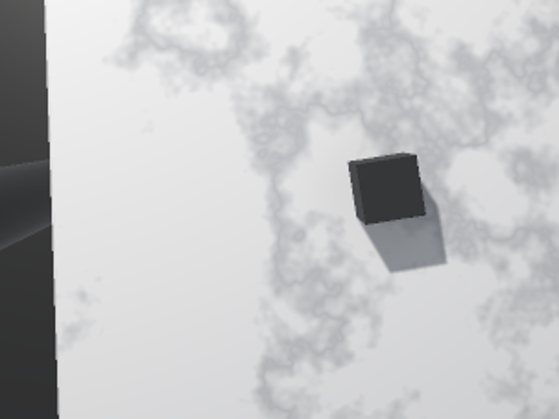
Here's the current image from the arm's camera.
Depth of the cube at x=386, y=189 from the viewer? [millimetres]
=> 396 millimetres
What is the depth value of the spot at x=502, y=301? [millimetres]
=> 443 millimetres
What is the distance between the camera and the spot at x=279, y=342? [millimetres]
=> 440 millimetres
